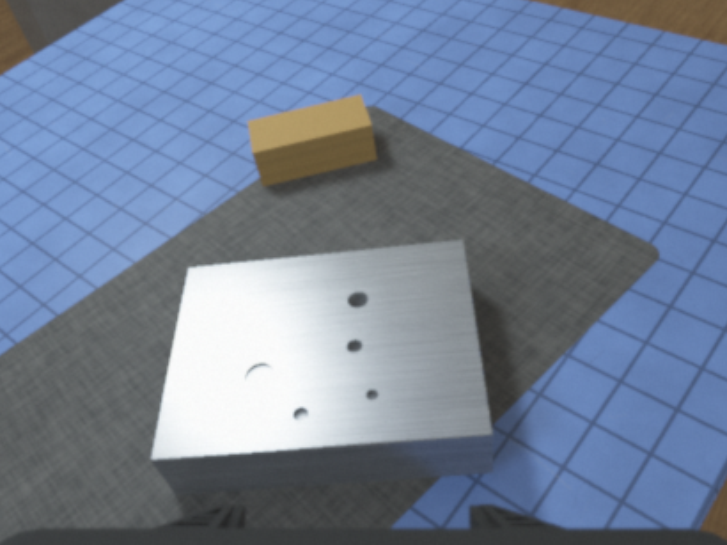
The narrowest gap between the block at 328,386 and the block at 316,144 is 0.125 meters.
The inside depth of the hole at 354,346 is 0.006 meters.
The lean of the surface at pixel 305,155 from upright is 0°.
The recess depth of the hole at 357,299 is 0.008 meters.
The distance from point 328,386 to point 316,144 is 0.238 meters.
